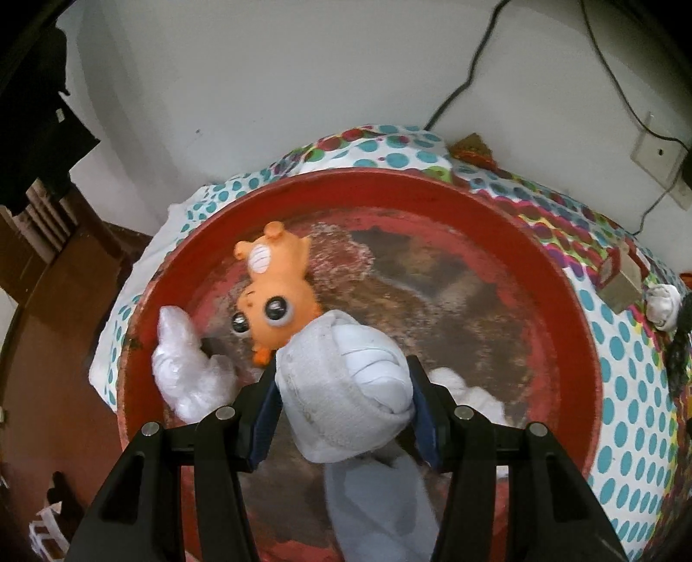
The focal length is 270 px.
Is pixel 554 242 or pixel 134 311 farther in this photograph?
pixel 554 242

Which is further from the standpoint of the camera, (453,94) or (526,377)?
(453,94)

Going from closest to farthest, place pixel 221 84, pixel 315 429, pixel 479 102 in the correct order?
pixel 315 429 < pixel 479 102 < pixel 221 84

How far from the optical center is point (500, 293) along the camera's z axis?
0.190 meters

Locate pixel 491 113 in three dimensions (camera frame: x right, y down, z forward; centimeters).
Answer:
(18.4, -22.7, 24.0)

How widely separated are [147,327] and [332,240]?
164 millimetres

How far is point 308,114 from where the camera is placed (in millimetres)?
340

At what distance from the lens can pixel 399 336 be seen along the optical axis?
0.581ft

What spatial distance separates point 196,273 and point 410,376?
0.595 ft

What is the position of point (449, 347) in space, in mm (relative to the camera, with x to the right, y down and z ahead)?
(72, 37, 171)

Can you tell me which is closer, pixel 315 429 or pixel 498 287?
pixel 315 429

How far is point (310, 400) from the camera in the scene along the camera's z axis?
8.5 cm

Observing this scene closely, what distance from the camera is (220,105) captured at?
35.7cm

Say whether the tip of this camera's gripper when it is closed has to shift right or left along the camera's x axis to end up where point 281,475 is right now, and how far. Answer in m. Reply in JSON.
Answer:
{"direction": "left", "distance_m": 0.038}

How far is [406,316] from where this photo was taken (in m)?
0.185

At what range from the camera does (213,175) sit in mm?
525

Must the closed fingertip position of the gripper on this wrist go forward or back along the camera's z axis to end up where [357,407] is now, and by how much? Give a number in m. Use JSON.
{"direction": "back", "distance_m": 0.050}

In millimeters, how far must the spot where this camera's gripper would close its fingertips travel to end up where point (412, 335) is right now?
66

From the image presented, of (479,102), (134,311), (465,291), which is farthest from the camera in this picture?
(479,102)

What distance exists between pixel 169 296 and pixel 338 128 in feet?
1.086

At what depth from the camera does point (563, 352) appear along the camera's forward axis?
14.8cm

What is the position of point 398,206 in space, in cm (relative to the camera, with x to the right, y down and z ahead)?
(5.0, -8.0, 23.4)

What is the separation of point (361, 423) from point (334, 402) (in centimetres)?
1.1

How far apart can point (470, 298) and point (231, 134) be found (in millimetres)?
493

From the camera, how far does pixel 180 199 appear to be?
2.140ft

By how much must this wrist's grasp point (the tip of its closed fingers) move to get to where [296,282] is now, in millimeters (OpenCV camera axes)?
(-28, -41, 23)

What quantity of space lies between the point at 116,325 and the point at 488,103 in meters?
0.630
